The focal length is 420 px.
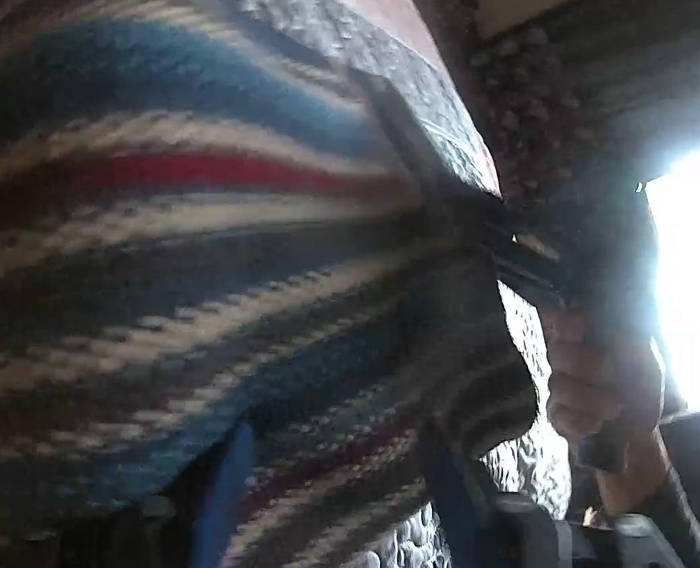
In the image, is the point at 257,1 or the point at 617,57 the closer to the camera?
the point at 257,1

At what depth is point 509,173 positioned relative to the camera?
7.277ft

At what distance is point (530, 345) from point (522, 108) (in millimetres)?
2014

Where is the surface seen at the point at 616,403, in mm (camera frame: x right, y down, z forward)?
(142, 59, 179)

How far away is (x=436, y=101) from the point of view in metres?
0.535

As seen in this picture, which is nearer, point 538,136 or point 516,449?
point 516,449

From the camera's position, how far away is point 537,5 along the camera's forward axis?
71.03 inches

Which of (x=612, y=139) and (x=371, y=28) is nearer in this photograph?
(x=371, y=28)

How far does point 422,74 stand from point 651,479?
1.800 feet

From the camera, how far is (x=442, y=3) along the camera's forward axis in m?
1.635

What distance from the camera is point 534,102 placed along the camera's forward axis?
6.686 ft

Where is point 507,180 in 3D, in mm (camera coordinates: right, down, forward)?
(910, -611, 2233)

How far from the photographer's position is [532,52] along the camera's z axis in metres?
1.954

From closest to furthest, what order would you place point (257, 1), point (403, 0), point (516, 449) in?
1. point (257, 1)
2. point (516, 449)
3. point (403, 0)

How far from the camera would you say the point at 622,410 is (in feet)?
0.584

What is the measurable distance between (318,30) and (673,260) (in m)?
2.339

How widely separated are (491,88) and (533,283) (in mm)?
2414

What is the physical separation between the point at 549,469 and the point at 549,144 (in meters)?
2.024

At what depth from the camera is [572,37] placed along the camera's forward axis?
179.5 cm

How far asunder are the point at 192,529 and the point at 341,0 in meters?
0.501

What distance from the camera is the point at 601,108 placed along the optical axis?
5.961 feet

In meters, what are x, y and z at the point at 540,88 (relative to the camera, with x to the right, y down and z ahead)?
(1.084, -1.129, 1.995)

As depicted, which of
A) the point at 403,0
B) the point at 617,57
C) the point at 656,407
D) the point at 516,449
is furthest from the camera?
the point at 617,57
